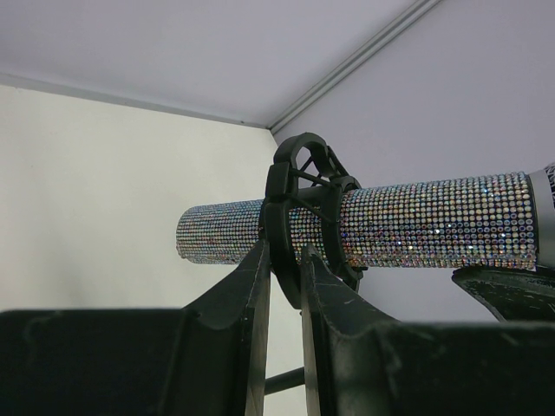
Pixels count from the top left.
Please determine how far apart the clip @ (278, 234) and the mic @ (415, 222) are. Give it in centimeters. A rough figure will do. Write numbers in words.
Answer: six centimetres
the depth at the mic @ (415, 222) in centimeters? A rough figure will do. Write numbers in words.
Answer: fifteen centimetres
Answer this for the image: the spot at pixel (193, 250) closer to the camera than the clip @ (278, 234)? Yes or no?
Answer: no
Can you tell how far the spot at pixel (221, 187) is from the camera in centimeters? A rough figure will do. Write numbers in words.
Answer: sixty-seven centimetres
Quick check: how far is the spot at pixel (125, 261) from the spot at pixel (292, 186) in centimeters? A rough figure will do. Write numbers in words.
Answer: thirty-seven centimetres
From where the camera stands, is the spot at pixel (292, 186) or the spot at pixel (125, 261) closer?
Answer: the spot at pixel (292, 186)
